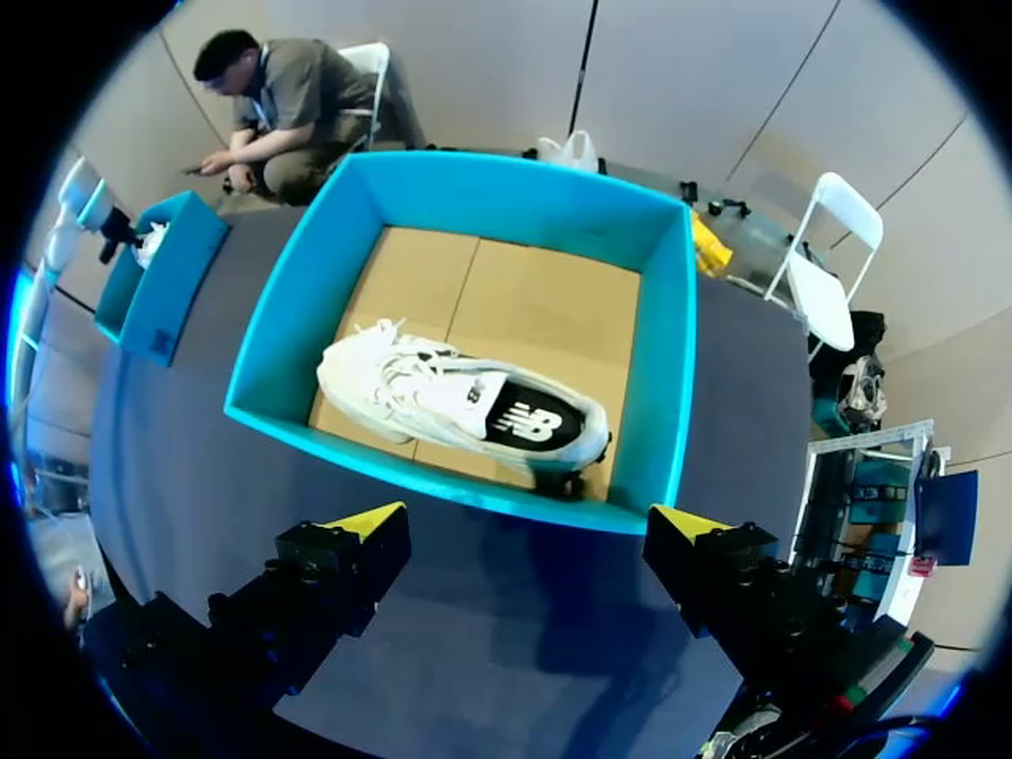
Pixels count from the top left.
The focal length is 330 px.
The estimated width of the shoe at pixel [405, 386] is 7 centimeters.
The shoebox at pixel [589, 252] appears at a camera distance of 38 centimeters.
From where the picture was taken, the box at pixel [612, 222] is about 32 centimeters away.
